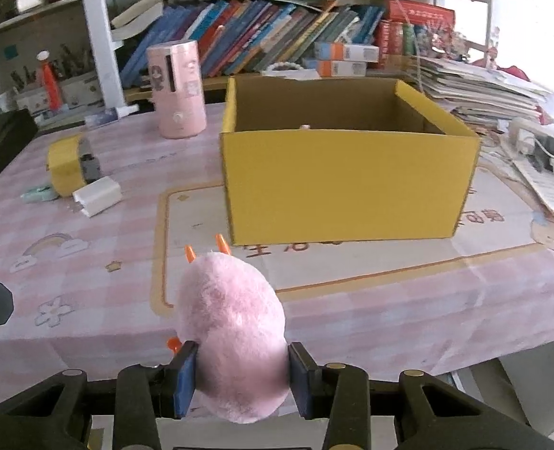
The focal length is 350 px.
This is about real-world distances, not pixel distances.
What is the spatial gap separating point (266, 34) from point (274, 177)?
1.982ft

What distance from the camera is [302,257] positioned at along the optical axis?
1.096 feet

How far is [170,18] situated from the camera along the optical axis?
27.04 inches

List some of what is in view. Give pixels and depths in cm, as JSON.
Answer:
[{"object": "tablecloth", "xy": [348, 310], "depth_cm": 28.3}, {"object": "yellow box", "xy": [348, 187], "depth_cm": 31.4}, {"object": "pink plush toy", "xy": [229, 329], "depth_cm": 12.1}]

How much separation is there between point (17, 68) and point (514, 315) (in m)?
1.292

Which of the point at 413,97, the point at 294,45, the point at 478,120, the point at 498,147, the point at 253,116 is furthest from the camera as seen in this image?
the point at 294,45

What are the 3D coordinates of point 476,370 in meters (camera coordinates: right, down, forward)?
(0.682, 0.456, 0.986)

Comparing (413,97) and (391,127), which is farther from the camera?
(391,127)

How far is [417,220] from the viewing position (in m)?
0.344

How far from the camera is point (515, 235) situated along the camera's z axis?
36.9cm

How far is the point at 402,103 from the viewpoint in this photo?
450 millimetres

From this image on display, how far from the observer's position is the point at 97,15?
57.1 centimetres

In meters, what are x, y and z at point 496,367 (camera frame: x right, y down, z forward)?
(0.766, 0.452, 0.976)

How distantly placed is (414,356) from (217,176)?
325 mm

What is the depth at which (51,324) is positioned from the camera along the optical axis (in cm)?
26.0

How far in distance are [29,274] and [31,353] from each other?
99mm

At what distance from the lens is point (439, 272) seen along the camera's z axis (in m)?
0.319

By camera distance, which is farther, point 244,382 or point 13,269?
point 13,269
